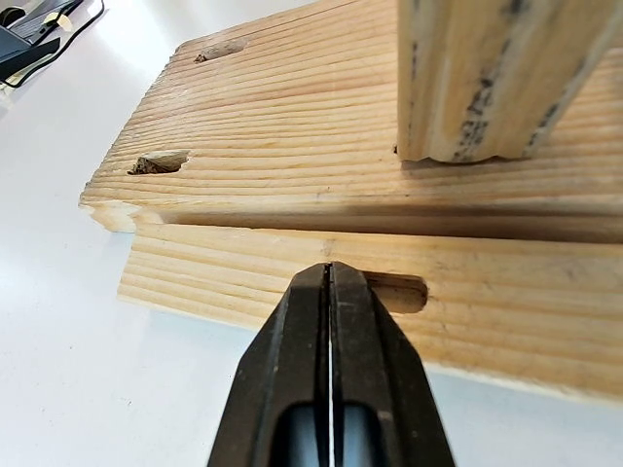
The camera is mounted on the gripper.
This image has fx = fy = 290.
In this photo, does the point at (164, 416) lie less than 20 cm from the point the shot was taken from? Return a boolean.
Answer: True
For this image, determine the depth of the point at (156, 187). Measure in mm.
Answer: 144 mm.
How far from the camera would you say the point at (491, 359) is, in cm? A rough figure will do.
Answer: 8 cm.
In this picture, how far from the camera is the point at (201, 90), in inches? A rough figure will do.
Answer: 7 in.
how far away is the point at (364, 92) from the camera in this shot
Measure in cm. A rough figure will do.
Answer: 12 cm.
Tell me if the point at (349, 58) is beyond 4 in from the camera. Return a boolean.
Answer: True
